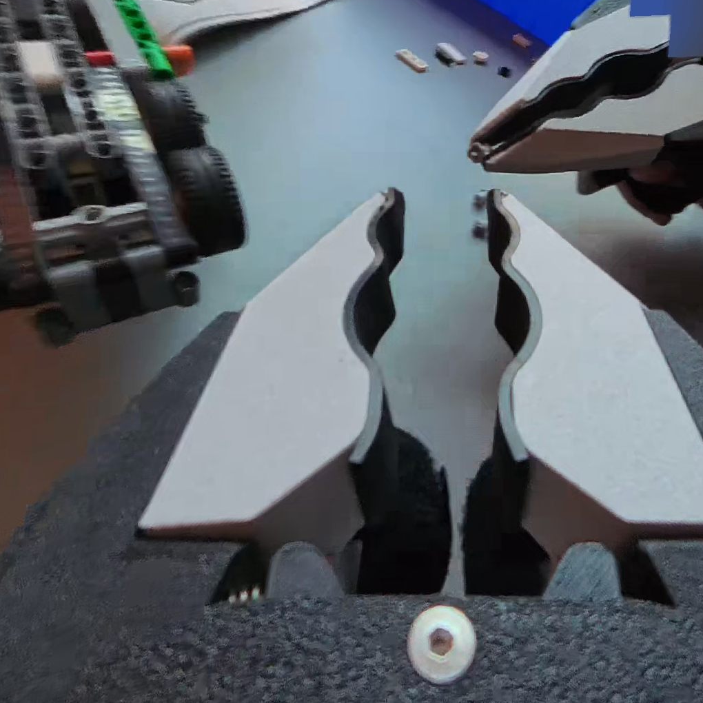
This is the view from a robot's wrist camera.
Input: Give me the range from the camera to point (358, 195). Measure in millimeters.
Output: Roughly 288 mm from the viewpoint.
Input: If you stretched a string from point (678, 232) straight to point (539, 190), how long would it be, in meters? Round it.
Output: About 0.09 m apart.
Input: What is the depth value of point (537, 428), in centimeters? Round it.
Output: Maybe 7 cm.
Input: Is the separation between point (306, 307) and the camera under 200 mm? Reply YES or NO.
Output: YES
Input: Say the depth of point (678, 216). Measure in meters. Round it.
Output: 0.31 m from the camera.
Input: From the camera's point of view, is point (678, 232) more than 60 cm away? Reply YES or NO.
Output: NO
